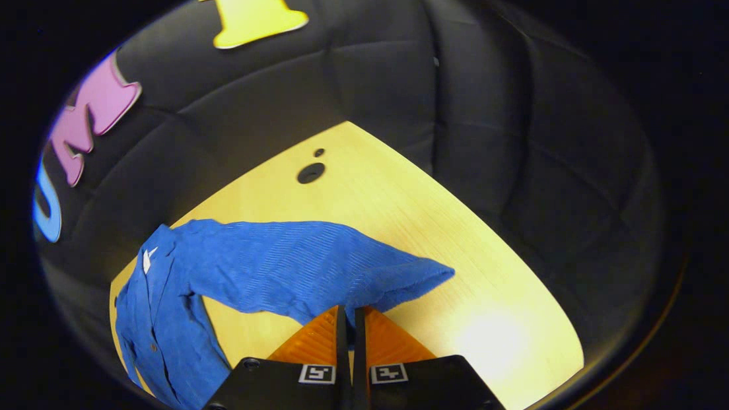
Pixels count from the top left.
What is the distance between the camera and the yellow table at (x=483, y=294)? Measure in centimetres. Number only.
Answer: 15.1
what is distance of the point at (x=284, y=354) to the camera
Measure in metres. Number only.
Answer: 0.068
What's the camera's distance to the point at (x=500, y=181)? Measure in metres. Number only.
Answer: 0.534
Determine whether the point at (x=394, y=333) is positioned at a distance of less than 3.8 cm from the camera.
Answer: no
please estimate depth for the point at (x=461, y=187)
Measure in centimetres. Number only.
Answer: 66.2
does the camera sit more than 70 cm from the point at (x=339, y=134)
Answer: no
